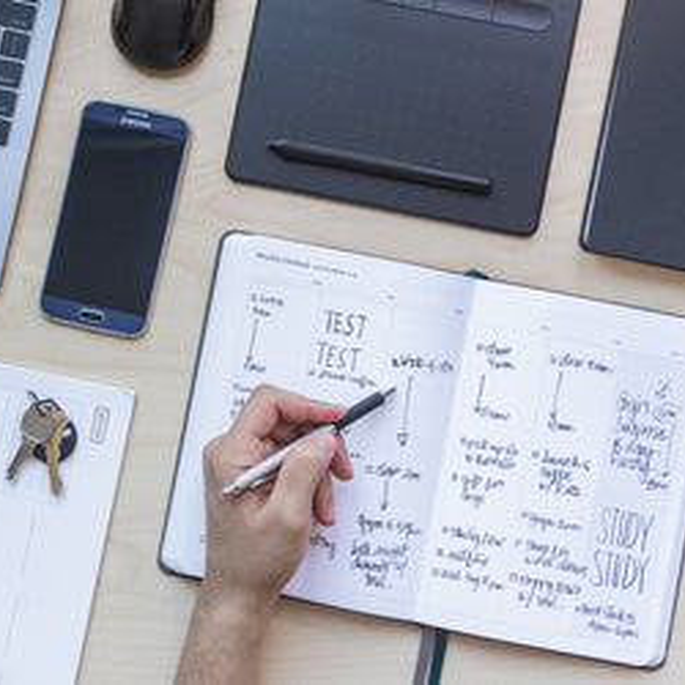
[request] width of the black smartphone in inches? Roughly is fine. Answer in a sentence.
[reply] Width-wise, the black smartphone comes in at 3 inches.
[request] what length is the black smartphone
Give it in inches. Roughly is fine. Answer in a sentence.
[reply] The true length of the black smartphone, not its pixel size, is 6 inches.
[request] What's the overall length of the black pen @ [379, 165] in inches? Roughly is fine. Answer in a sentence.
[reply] The overall length of the black pen @ [379, 165] works out to 5 inches.
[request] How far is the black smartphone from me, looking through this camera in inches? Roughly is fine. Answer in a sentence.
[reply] The depth of the black smartphone is 35 inches.
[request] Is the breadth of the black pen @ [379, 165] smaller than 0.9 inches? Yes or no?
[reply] Yes.
